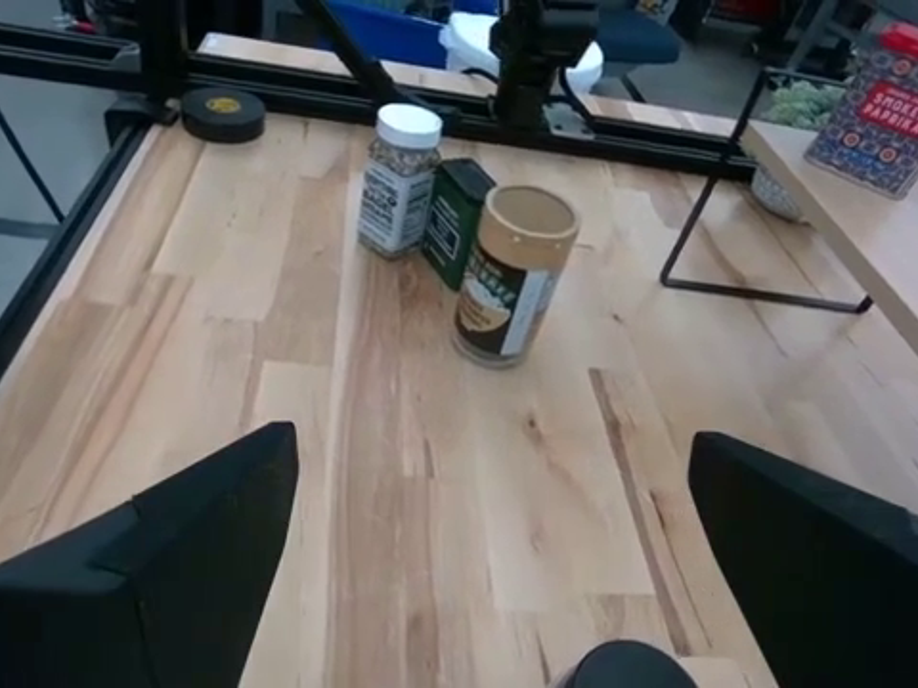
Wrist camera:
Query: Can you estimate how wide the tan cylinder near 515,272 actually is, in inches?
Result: roughly 2.2 inches
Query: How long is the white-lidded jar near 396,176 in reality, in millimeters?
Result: roughly 112 millimeters
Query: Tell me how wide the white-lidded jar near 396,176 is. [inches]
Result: roughly 2.0 inches
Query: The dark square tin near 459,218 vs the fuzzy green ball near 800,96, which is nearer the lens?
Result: the dark square tin
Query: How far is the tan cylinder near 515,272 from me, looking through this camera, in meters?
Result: roughly 0.368 meters
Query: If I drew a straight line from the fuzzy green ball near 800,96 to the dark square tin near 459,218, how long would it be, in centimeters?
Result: roughly 40.3 centimeters
